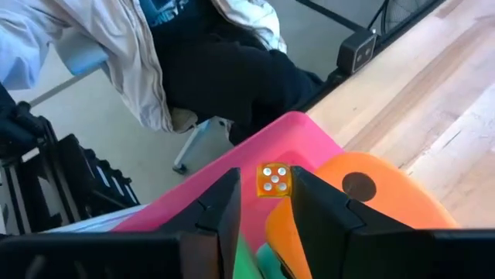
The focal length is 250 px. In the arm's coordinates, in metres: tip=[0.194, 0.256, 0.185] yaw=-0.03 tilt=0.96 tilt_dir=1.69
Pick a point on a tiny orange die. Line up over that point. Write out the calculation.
Tiny orange die: at (274, 180)
Where the gripper would land: (270, 181)
Offset right in the image ≈ 0.001 m
Offset up in the image ≈ -0.001 m
Image right, in the arm's axes = (cos(yaw), sin(yaw)) = (cos(-0.03), sin(-0.03)) = (1.000, -0.030)
Image up, in the arm's axes = (-sin(yaw), cos(yaw)) = (0.030, 1.000)
Move = offset right × image right + offset up × image up = 0.001 × (1.000, -0.030) + (-0.001) × (0.030, 1.000) = (0.001, -0.001) m
Target = tip + move = (0.194, 0.256) + (0.001, -0.001) = (0.195, 0.255) m
Distance to move = √(0.001² + (-0.001)²) = 0.001 m
Lined up already (within 0.02 m)? 0.001 < 0.02, so yes
